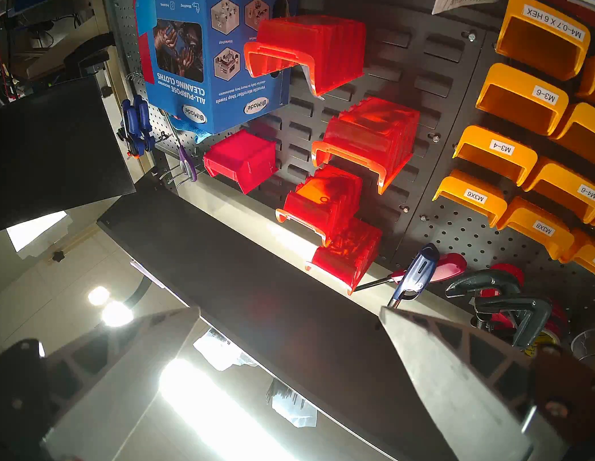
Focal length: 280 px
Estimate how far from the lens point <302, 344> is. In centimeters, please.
The depth is 70 centimeters.

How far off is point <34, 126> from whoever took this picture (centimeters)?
The depth is 59 centimeters.

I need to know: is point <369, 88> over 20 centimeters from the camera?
Yes

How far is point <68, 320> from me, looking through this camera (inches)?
About 77 inches.

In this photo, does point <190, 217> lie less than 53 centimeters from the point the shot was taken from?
No

